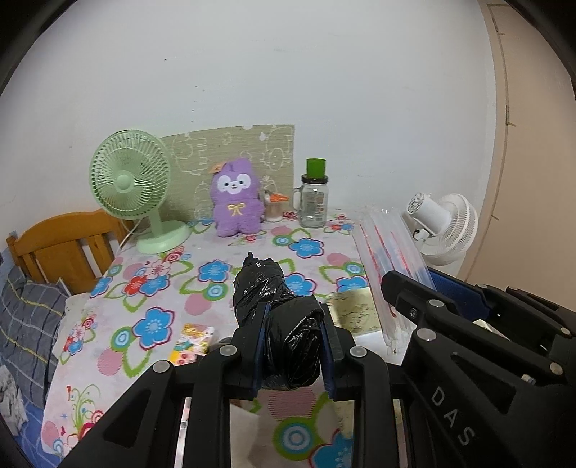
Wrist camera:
Any idea how wide the fuzzy purple plush toy @ (236, 198) is? Answer: approx. 133 mm
Depth comparison between the ribbed green desk fan @ (131, 179) and the fuzzy purple plush toy @ (236, 198): which is farther? Answer: the fuzzy purple plush toy
How far is the flower-printed tablecloth @ (155, 288) from me, looking through this camera? Answer: approx. 400 mm
